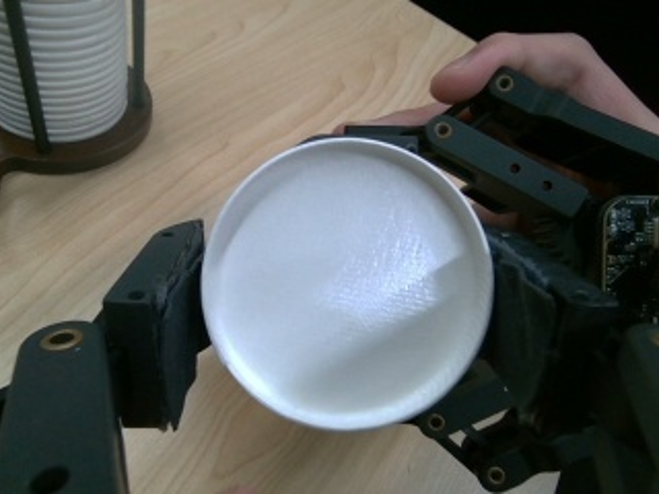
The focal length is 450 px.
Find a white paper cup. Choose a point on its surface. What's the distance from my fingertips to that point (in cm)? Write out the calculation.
Where the fingertips would meet: pixel (328, 255), depth ≈ 11.2 cm
White paper cup: pixel (347, 276), depth ≈ 8.7 cm
Forward = object depth - fingertip depth = 8.7 - 11.2 = -2.5 cm
Right of the fingertips ≈ 0.1 cm
Down from the fingertips ≈ 0.4 cm
Total distance = √(forward² + right² + down²) = √((-2.5)² + 0.1² + 0.4²) = 2.5 cm
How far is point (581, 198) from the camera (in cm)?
12.5
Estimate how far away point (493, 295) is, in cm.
8.8
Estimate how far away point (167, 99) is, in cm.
30.1
